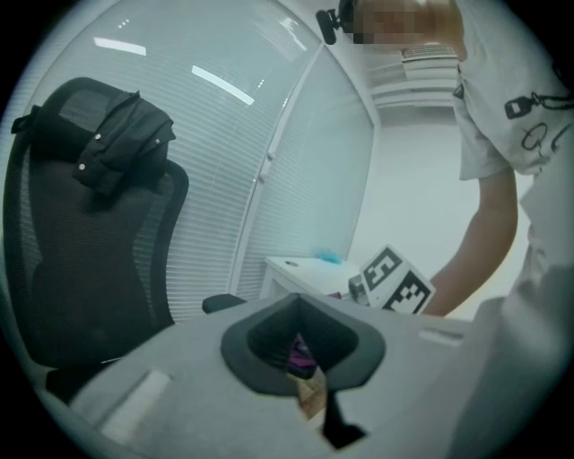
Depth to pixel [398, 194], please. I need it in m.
1.189 m

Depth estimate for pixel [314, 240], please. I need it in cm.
89.7 cm

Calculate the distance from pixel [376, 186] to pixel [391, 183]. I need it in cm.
17.4 cm

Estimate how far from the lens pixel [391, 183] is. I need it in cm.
125.5 cm

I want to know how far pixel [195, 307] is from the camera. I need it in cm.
46.3 cm

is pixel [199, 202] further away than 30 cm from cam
Yes

